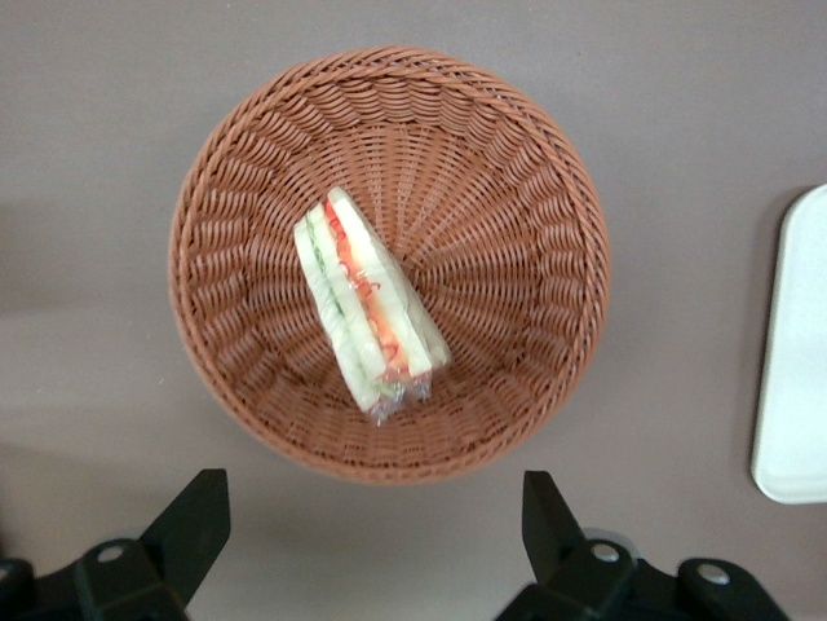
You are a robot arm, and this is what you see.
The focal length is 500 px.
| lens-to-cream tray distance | 0.40 metres. |
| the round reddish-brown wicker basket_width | 0.29 metres. |
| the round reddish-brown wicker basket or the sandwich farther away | The round reddish-brown wicker basket. |
